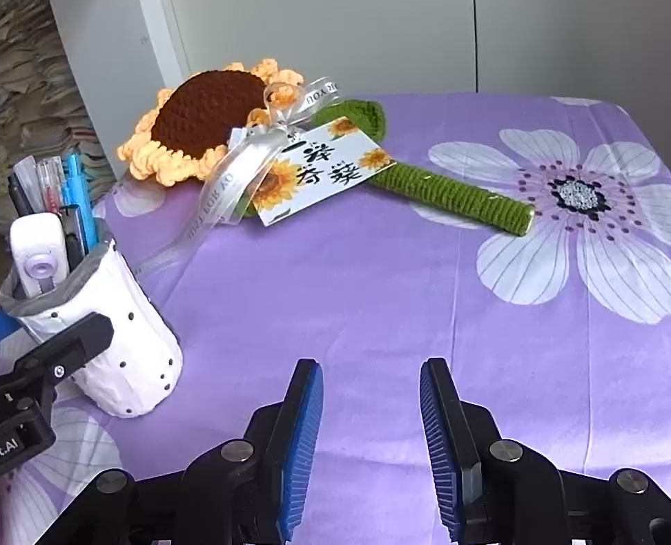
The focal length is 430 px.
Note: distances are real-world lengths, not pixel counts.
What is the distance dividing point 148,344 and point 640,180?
386 mm

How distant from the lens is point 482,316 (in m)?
0.232

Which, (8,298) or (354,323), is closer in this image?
(8,298)

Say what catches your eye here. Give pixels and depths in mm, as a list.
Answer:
- card [319, 168]: 322 mm
- holder [129, 341]: 198 mm
- crocheted sunflower [212, 120]: 368 mm
- green stem [453, 193]: 285 mm

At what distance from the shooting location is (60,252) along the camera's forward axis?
0.499ft

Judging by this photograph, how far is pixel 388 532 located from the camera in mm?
158

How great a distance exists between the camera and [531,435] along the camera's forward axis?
6.85 inches

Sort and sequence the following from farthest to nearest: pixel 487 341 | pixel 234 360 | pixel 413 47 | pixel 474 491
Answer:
pixel 413 47 > pixel 234 360 > pixel 487 341 > pixel 474 491

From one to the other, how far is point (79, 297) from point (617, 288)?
294 millimetres

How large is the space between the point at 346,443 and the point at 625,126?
0.416 m

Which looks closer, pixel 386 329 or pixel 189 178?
pixel 386 329

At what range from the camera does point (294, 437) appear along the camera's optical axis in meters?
0.085

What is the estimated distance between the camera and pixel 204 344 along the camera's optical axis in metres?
0.253

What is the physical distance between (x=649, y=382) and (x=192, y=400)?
0.822ft

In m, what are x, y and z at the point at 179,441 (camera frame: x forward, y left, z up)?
(0.206, 0.085, -0.090)

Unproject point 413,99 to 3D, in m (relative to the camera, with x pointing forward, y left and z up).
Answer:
(0.455, -0.087, 0.198)

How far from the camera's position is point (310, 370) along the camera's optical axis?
0.110 metres

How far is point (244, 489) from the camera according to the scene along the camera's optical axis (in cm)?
7.1
